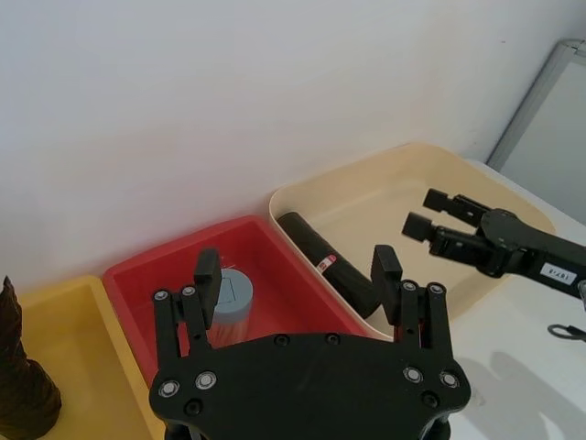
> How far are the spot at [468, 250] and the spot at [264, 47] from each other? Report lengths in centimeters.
24.6 centimeters or so.
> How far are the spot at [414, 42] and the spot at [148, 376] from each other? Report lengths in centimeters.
46.5 centimeters or so.
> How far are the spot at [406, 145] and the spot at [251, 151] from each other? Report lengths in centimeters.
30.5 centimeters or so.
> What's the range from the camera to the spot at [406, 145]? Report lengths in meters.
Estimated at 0.592 meters.
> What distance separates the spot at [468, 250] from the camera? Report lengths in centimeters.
26.1 centimeters, roughly.
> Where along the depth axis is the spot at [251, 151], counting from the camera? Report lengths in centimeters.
Close to 40.2 centimeters.
